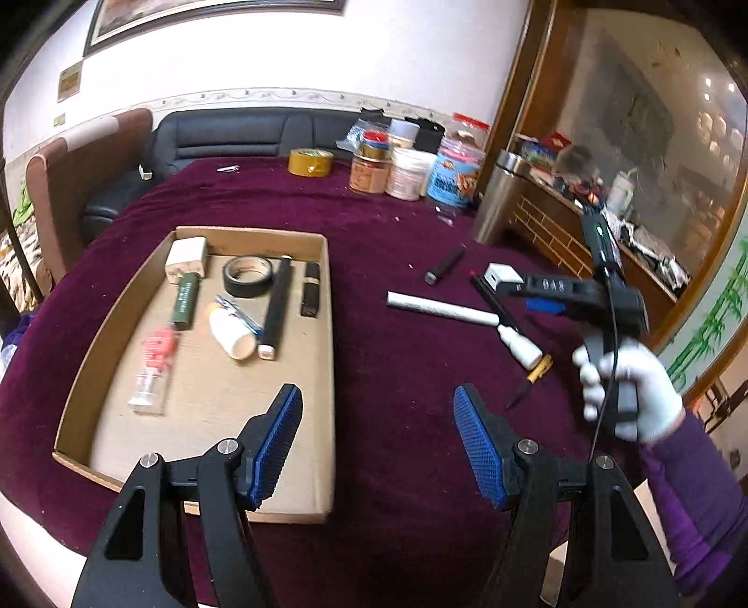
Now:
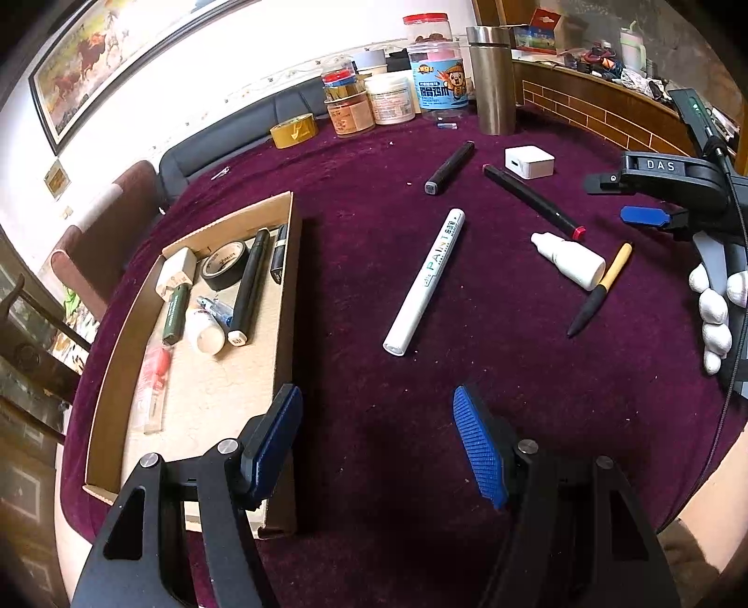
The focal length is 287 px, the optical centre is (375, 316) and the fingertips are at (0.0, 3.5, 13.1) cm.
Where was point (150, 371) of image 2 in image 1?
[154, 350]
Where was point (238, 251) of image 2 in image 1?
[263, 268]
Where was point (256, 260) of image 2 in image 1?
[282, 285]
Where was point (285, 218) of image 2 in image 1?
[314, 258]
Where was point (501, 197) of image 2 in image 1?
[478, 301]
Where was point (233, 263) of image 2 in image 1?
[261, 278]
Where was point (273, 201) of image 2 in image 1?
[307, 237]
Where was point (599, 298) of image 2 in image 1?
[528, 386]
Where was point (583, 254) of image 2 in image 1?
[529, 346]
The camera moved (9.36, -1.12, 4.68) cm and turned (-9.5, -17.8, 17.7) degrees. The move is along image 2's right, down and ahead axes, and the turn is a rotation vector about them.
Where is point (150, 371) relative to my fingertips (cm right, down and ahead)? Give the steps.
In image 1: (154, 350)
Lens distortion: too large to triangulate
Depth by eye ≈ 19.4 cm
Right of the camera ≈ -20.0 cm
Down from the camera ≈ 4.9 cm
From the fingertips = (right, down, depth) - fingertips = (-20.0, 4.9, 19.4) - (0.0, 3.5, 13.1) = (-20.0, 1.4, 6.3) cm
Between the fingers? no
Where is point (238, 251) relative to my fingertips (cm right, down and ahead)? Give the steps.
In image 1: (263, 268)
Lens distortion: significant, but it mostly cancels in the depth
Corrected for the turn = (263, 268) rotated by (9.5, 17.8, -17.7) degrees = (338, 245)
Disparity in x = 338 - 238 = 100 px
Pixels from centre = 338 - 375 = -37 px
Depth = (focal length × move right - pixels from centre × move ahead) / disparity = (287 × 9.36 - (-37) × 4.68) / 100 = (2686.32 - (-173.16)) / 100 = 2859.48 / 100 = 28.6 cm
Right of the camera ≈ -15.2 cm
Down from the camera ≈ -7.1 cm
From the fingertips = (right, down, depth) - fingertips = (-15.2, -7.1, 28.6) - (0.0, 3.5, 13.1) = (-15.2, -10.6, 15.5) cm
Between the fingers? no
